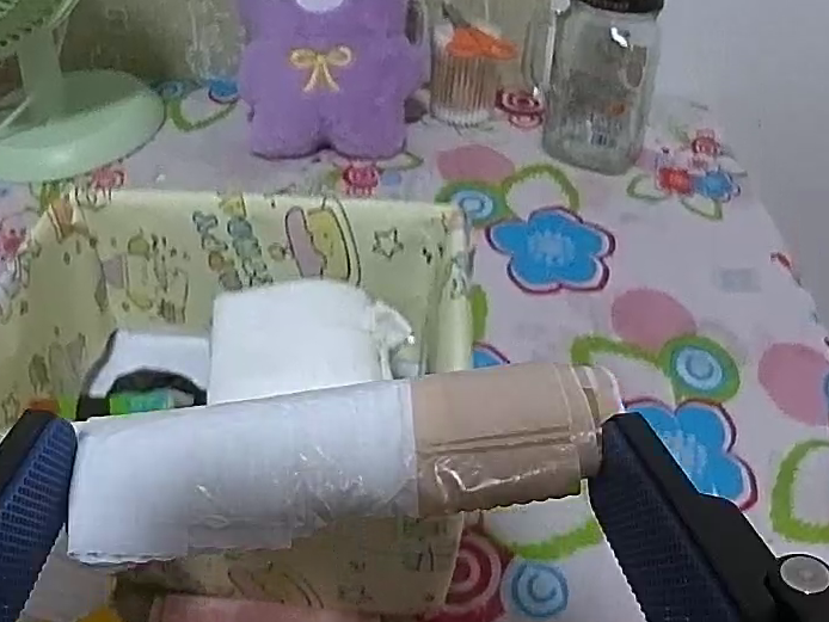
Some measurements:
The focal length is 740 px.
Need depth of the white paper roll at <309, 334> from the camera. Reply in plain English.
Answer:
The white paper roll at <309, 334> lies at roughly 0.273 m from the camera.
